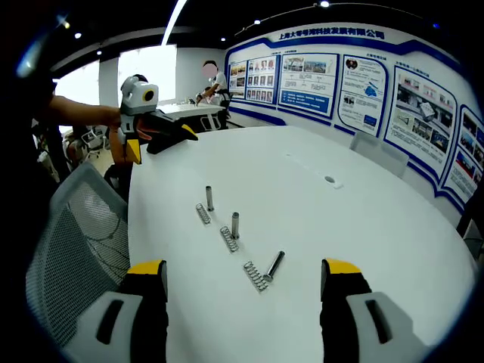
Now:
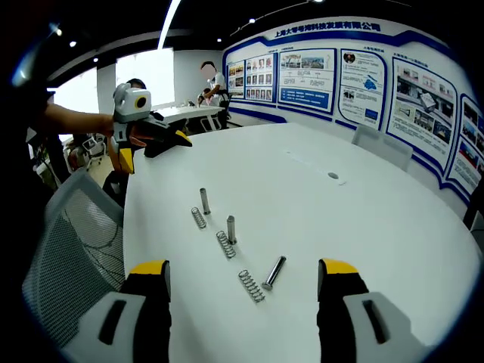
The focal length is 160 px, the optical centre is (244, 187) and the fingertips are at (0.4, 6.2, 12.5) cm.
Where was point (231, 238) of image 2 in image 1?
[235, 233]
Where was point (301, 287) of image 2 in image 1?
[299, 280]
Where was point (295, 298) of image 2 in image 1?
[293, 289]
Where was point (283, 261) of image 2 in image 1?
[282, 256]
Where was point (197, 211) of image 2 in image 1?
[202, 207]
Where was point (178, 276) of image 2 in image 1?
[183, 269]
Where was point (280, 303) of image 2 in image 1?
[280, 294]
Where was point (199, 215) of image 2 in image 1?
[203, 212]
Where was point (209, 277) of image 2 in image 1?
[214, 270]
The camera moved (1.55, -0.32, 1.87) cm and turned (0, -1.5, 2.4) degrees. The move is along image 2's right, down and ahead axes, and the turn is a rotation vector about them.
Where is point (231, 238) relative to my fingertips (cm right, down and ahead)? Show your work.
Match in image 1: (235, 233)
Lens distortion: small
Corrected for the turn = (235, 233) rotated by (0, 1.5, -2.4) degrees = (241, 233)
Parallax in x = 241 − 231 = 10 px
Pixels from centre = 241 − 244 = -3 px
Depth = (focal length × move right − pixels from centre × move ahead) ÷ parallax = (160 × 1.55 − (-3) × 1.87) ÷ 10 = (248 − (-5.61)) ÷ 10 = 253.61 ÷ 10 = 25.4 cm
Right of the camera ≈ -2.1 cm
Down from the camera ≈ 8.5 cm
Offset = (right, down, depth) − fingertips = (-2.1, 8.5, 25.4) − (0.4, 6.2, 12.5) = (-2.5, 2.3, 12.9) cm
Between the fingers? no
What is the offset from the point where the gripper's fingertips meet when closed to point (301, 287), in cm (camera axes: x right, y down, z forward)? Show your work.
Match in image 1: (299, 280)
Lens distortion: too large to triangulate
Depth ≈ 18.8 cm
Right of the camera ≈ 8.2 cm
Down from the camera ≈ 14.6 cm
Offset = (right, down, depth) − fingertips = (8.2, 14.6, 18.8) − (0.4, 6.2, 12.5) = (7.8, 8.4, 6.3) cm
Between the fingers? no
